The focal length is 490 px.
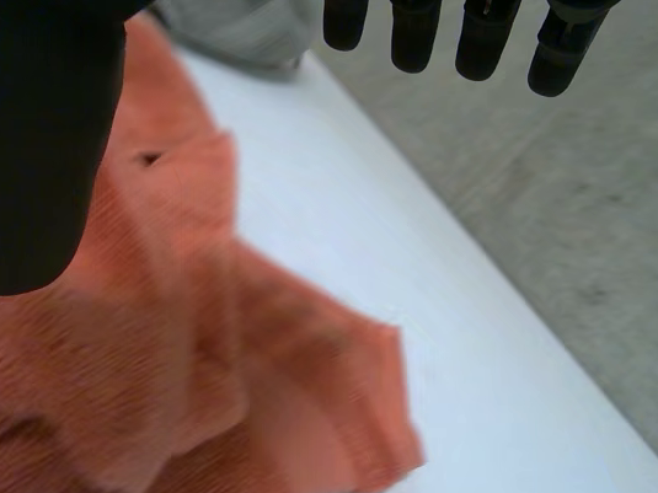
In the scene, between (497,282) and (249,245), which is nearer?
(249,245)

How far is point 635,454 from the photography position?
0.529 metres

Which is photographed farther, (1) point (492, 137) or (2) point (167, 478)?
(1) point (492, 137)

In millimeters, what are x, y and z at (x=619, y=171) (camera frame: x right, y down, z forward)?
(355, -92, 591)

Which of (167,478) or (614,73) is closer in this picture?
(167,478)

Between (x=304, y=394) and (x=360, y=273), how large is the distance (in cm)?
16.0

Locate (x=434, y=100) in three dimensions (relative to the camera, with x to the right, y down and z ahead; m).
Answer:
(0.161, -0.223, 0.736)

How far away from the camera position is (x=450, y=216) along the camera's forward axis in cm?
71.1

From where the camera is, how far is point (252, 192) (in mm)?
376

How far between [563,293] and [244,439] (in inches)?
21.32

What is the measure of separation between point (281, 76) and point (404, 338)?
41.2 cm

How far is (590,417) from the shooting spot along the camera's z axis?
0.515m

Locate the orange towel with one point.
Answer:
[145,381]

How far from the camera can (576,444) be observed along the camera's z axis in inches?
17.42

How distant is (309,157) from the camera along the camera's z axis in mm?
499

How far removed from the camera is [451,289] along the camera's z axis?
0.506 meters

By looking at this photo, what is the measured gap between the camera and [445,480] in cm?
28.9

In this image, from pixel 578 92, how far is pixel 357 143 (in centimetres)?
29.0
